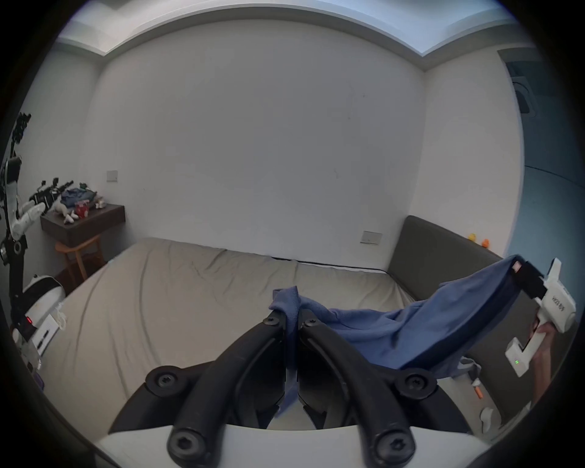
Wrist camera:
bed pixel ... x=165, y=284
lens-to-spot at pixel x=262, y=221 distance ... 44 inches
